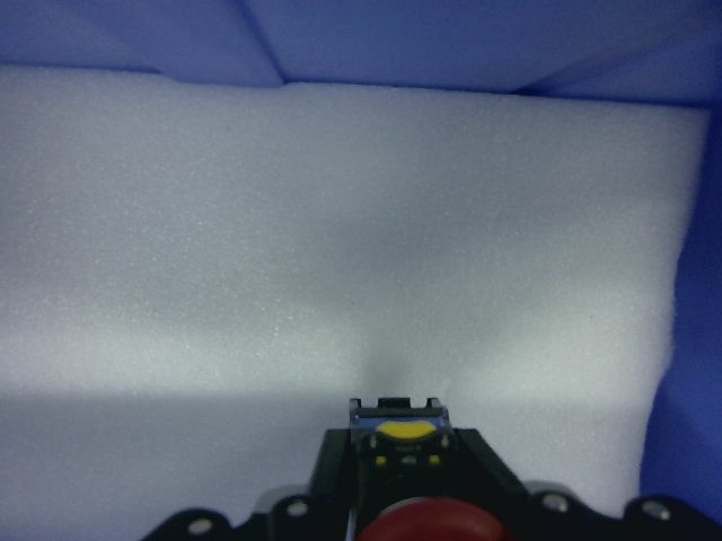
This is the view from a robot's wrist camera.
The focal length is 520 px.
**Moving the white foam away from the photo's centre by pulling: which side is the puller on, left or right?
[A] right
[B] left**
B

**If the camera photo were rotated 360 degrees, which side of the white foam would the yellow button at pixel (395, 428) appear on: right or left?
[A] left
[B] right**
B

